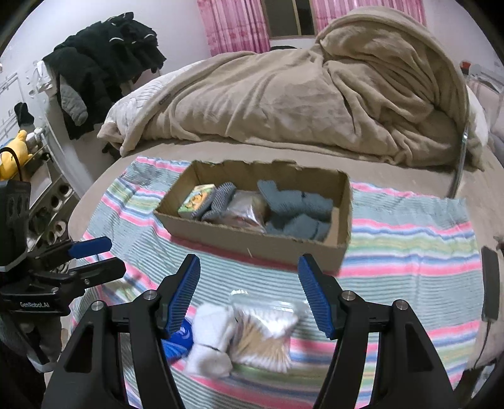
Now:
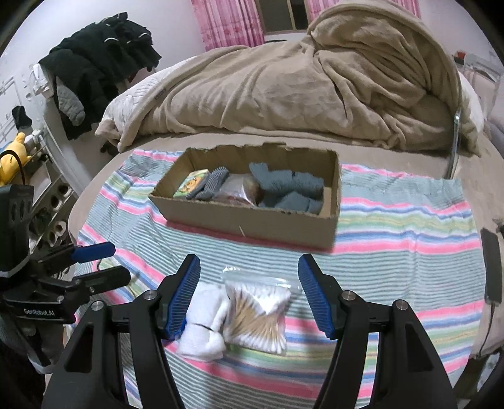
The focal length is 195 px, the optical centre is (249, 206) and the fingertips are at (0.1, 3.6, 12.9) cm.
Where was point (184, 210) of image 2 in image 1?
[190, 228]
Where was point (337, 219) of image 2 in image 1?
[347, 247]
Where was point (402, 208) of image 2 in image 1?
[407, 230]
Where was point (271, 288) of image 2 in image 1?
[279, 312]
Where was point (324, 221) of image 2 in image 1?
[334, 250]
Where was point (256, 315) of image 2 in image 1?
[263, 338]
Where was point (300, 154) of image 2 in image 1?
[310, 174]
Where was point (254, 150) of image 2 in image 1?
[263, 167]
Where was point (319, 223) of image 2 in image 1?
[329, 251]
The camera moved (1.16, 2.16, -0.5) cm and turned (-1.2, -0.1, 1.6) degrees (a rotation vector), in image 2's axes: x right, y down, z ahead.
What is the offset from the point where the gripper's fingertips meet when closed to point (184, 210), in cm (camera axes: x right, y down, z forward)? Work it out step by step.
Match in image 1: (190, 228)
Lens distortion: too large to triangulate
Depth by eye ≈ 24.7 cm
Right of the camera ≈ -8.6 cm
Down from the camera ≈ 0.5 cm
Offset = (right, down, depth) − fingertips = (-8.6, 0.5, 24.7) − (0.1, 3.6, 12.9) = (-8.7, -3.1, 11.8) cm
Would the fingertips close on that exact spot? no
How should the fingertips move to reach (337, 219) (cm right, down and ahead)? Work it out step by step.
Match in image 1: (347, 247)
Lens distortion: too large to triangulate
Depth by eye ≈ 17.5 cm
Right of the camera ≈ 8.6 cm
Down from the camera ≈ 1.3 cm
Offset = (right, down, depth) − fingertips = (8.6, 1.3, 17.5) − (0.1, 3.6, 12.9) = (8.5, -2.3, 4.6) cm
Would the fingertips close on that exact spot? no
